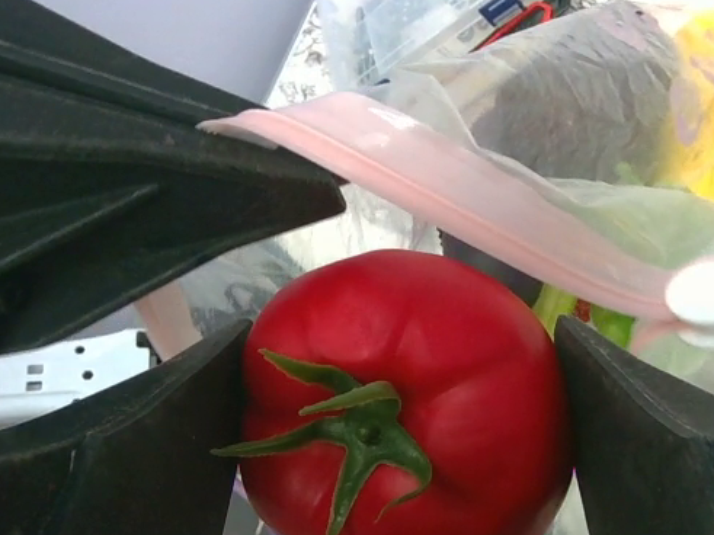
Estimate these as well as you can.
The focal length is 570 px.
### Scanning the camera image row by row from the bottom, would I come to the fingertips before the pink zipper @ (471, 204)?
Yes

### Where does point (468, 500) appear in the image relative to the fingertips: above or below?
Below

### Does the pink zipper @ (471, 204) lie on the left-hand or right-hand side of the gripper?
Right

